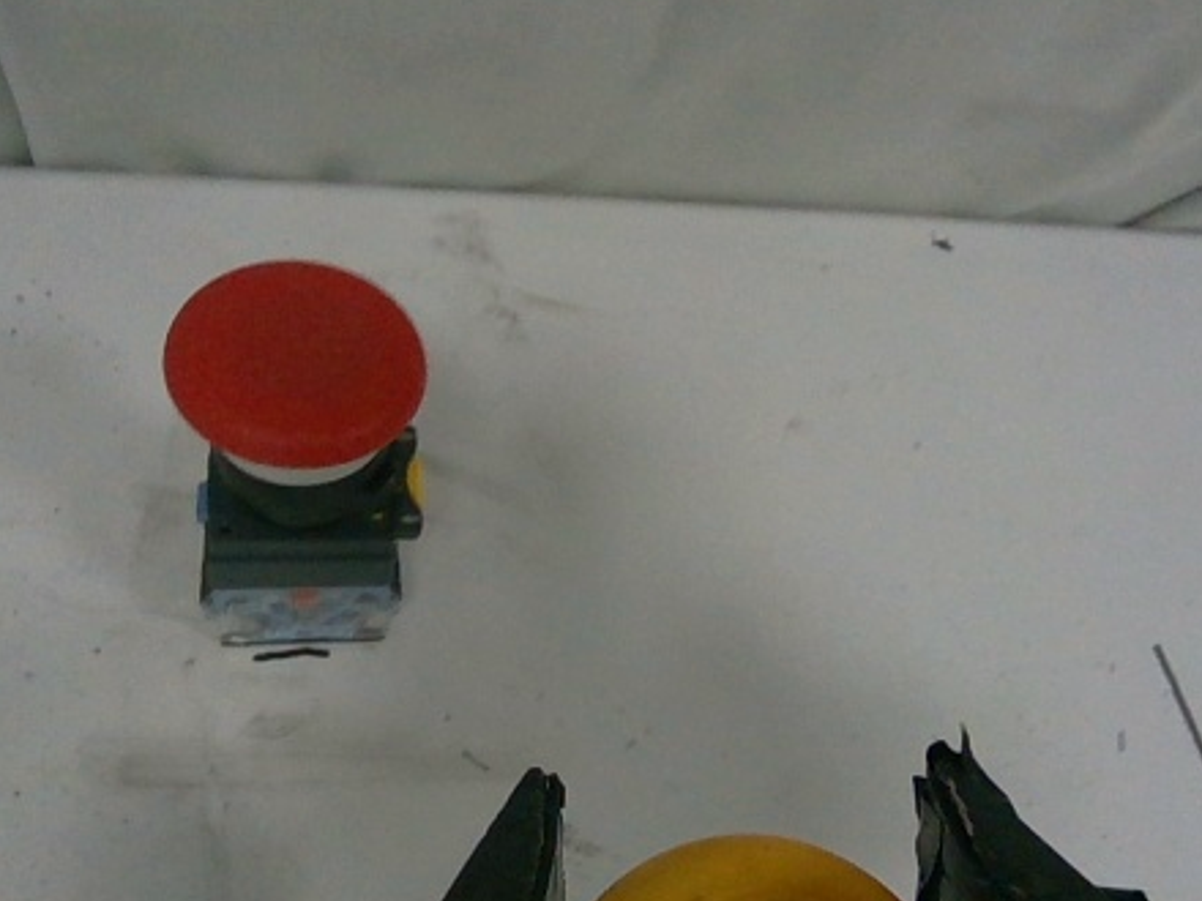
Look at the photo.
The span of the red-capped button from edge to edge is 0.037 m.
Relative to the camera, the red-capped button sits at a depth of 0.160 m.
